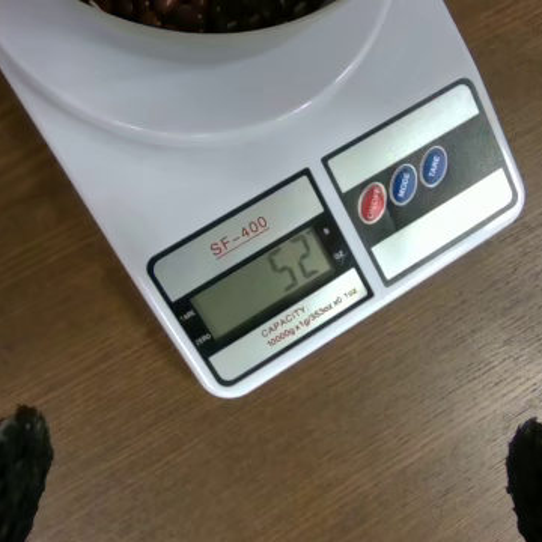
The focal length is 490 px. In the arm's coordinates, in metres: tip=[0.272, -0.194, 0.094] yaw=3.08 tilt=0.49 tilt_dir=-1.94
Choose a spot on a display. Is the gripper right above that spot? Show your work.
Display: pixel (289, 268)
Going straight down, the gripper lands at: (248, 365)
Gap right in the image ≈ 0.015 m
Gap up in the image ≈ 0.036 m
Image right, in the arm's axes = (cos(yaw), sin(yaw)) = (cos(3.08), sin(3.08)) = (-0.998, 0.062)
Image up, in the arm's axes = (-sin(yaw), cos(yaw)) = (-0.062, -0.998)
Move = gap right · image right + gap up · image up = 0.015 · (-0.998, 0.062) + 0.036 · (-0.062, -0.998) = (-0.017, -0.035) m
Target = tip + move = (0.272, -0.194) + (-0.017, -0.035) = (0.255, -0.229) m
Length of the move = √((-0.017)² + (-0.035)²) = 0.039 m
Lined up (within 0.02 m)? 0.039 ≥ 0.02, so no
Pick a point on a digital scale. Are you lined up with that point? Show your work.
Digital scale: pixel (282, 152)
Going straight down, the gripper lands at: (248, 365)
Gap right in the image ≈ 0.011 m
Gap up in the image ≈ 0.078 m
Image right, in the arm's axes = (cos(yaw), sin(yaw)) = (cos(3.08), sin(3.08)) = (-0.998, 0.062)
Image up, in the arm's axes = (-sin(yaw), cos(yaw)) = (-0.062, -0.998)
Move = gap right · image right + gap up · image up = 0.011 · (-0.998, 0.062) + 0.078 · (-0.062, -0.998) = (-0.016, -0.077) m
Target = tip + move = (0.272, -0.194) + (-0.016, -0.077) = (0.256, -0.271) m
Length of the move = √((-0.016)² + (-0.077)²) = 0.079 m
Lined up (within 0.02 m)? 0.079 ≥ 0.02, so no
